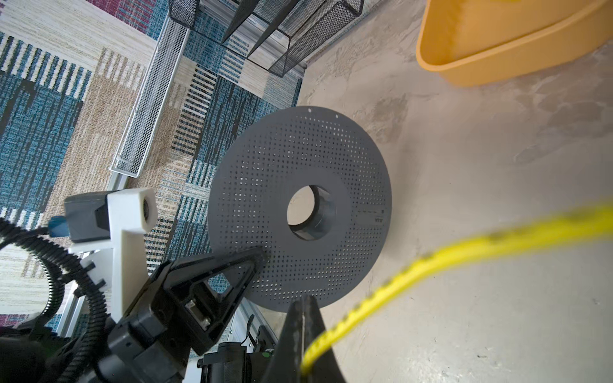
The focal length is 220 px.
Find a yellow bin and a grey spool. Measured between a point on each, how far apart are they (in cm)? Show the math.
Yellow bin: pixel (484, 41), depth ≈ 26.6 cm
Grey spool: pixel (305, 145), depth ≈ 20.7 cm
Gap across the image ≈ 25.7 cm
Depth gap = 26.6 - 20.7 = 5.9 cm
Distance = sqrt(gap across the image^2 + depth gap^2) = sqrt(25.7^2 + 5.9^2) = 26.4 cm
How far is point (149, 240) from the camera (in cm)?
59.5
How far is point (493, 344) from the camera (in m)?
0.196
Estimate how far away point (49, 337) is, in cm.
20.2
